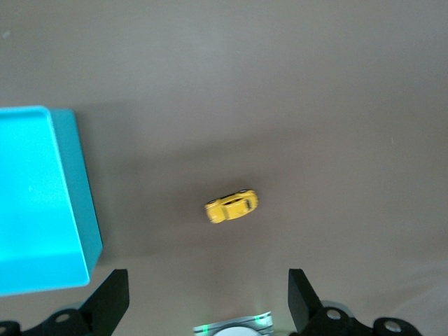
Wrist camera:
**How wide do my fingers need to spread to hold the yellow beetle car at pixel x=231, y=206? Round it.**
roughly 2 in

**Let me know the length of the yellow beetle car at pixel x=231, y=206. Round it.**
About 4 in, I think.

**Tell me the distance between the teal bin at pixel x=50, y=238 and the yellow beetle car at pixel x=231, y=206. Round it.**
About 15 in apart.

